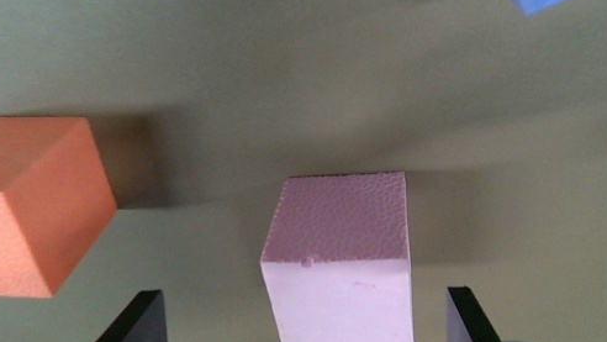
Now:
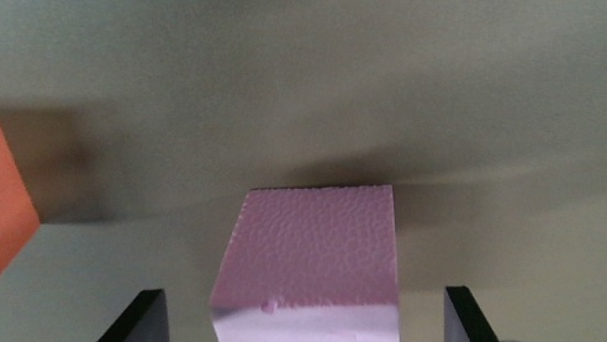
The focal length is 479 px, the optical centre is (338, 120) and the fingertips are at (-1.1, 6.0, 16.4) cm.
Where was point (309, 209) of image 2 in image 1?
[336, 191]
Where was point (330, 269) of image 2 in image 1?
[354, 234]
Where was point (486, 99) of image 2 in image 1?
[478, 99]
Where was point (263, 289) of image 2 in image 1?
[302, 250]
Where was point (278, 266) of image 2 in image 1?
[313, 233]
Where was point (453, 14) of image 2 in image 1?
[448, 32]
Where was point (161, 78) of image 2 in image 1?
[217, 88]
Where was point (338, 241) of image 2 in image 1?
[360, 214]
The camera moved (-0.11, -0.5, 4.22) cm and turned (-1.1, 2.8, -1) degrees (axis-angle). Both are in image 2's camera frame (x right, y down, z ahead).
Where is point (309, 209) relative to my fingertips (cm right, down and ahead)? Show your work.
Match in image 1: (336, 191)
Lens distortion: small
With the camera's turn undone = (336, 191) rotated by (1.1, -2.8, 1) degrees = (311, 181)
Disparity in y = 181 - 209 = -28 px
Pixels from centre = 181 - 120 = 61 px
Depth = (focal length * move down - pixels from centre * move ahead) / disparity = (479 * (-0.5) - 61 * 4.22) / (-28) = (-239.5 - 257.42) / (-28) = -496.92 / (-28) = 17.7 cm
Right of the camera = (x - centre x) * depth / focal length = (309 - 338) * 17.7 / 479 = -1.1 cm
Down from the camera = (y - centre y) * depth / focal length = (209 - 120) * 17.7 / 479 = 3.3 cm
From the fingertips = (right, down, depth) - fingertips = (-1.1, 3.3, 17.7) - (-1.1, 6.0, 16.4) = (0.0, -2.7, 1.3) cm
Between the fingers? no
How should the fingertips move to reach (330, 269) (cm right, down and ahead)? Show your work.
Match in image 1: (354, 234)
Lens distortion: small
With the camera's turn undone = (354, 234) rotated by (1.1, -2.8, 1) degrees = (329, 224)
Disparity in y = 224 - 269 = -45 px
Pixels from centre = 224 - 120 = 104 px
Depth = (focal length * move down - pixels from centre * move ahead) / disparity = (479 * (-0.5) - 104 * 4.22) / (-45) = (-239.5 - 438.88) / (-45) = -678.38 / (-45) = 15.1 cm
Right of the camera = (x - centre x) * depth / focal length = (330 - 338) * 15.1 / 479 = -0.3 cm
Down from the camera = (y - centre y) * depth / focal length = (269 - 120) * 15.1 / 479 = 4.7 cm
From the fingertips = (right, down, depth) - fingertips = (-0.3, 4.7, 15.1) - (-1.1, 6.0, 16.4) = (0.8, -1.3, -1.3) cm
Between the fingers? maybe
